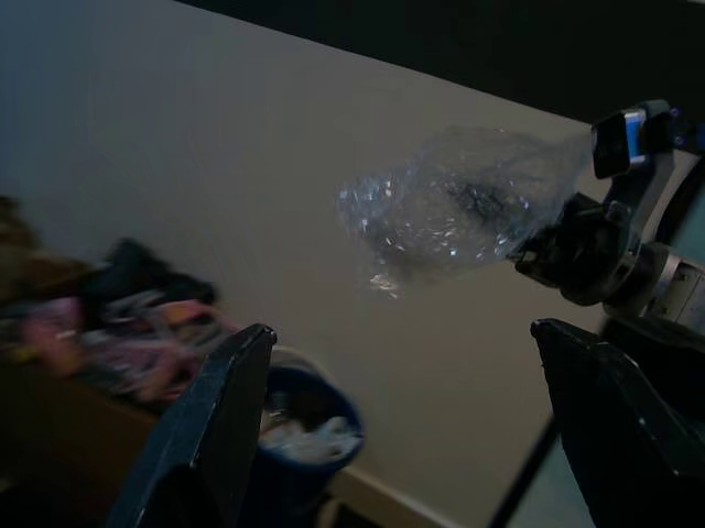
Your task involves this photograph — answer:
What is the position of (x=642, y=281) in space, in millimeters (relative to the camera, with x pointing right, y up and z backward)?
(165, -10, -261)

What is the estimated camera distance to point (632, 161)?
0.243m

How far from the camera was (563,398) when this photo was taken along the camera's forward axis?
0.318 feet

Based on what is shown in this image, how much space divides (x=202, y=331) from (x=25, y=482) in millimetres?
447

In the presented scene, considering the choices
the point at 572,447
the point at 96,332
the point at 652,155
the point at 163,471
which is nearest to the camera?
the point at 163,471

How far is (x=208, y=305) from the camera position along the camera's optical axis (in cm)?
95.8

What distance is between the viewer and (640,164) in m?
0.246

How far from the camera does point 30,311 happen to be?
854mm

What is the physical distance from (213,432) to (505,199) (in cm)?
21.3

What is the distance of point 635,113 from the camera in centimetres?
24.1

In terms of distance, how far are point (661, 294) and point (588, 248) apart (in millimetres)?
52

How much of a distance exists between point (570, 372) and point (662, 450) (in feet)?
0.096

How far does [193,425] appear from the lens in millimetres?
68

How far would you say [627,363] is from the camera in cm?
8.1

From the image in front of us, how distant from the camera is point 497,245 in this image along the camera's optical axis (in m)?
0.253

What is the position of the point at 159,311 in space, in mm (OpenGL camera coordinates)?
(-386, -93, -866)

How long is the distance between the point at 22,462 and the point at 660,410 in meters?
1.113

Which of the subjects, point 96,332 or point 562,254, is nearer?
point 562,254

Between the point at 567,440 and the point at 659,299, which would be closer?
the point at 567,440

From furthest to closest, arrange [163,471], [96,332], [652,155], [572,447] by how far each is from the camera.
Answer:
[96,332], [652,155], [572,447], [163,471]

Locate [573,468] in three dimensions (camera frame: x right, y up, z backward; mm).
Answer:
(45, -43, -95)

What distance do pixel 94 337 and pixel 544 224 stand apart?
34.32 inches

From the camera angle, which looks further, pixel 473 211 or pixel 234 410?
pixel 473 211
